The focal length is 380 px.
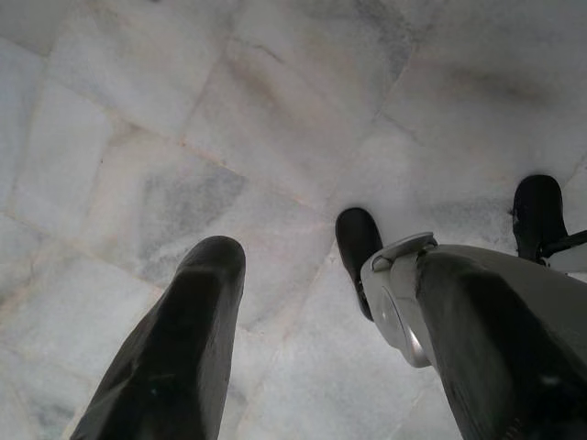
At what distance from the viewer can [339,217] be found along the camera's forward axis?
63.1cm

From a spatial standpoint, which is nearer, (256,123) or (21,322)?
(256,123)

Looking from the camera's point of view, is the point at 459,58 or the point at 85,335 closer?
the point at 459,58

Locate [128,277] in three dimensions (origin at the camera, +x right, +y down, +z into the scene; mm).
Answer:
(-301, 107, 689)

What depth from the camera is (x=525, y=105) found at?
599mm

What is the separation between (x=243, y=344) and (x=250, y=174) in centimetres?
30.1

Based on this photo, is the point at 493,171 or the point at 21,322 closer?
the point at 493,171

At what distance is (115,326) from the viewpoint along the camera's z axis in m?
0.701

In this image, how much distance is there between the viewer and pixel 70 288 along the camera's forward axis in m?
0.703

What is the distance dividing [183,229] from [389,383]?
0.449m

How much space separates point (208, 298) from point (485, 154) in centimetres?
64.4

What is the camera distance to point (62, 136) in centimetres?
67.8

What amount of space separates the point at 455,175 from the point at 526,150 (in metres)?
0.118

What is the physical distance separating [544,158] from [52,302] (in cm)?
89.8

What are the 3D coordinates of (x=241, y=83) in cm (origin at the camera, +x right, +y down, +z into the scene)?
(-8.8, -22.7, 63.8)

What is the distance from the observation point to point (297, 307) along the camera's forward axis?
66.0cm

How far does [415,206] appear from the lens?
62.9 centimetres

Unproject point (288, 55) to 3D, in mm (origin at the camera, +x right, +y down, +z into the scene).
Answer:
(-9, -271, 627)

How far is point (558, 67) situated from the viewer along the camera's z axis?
0.590 metres

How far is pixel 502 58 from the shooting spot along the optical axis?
596mm

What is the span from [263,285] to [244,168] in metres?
0.206
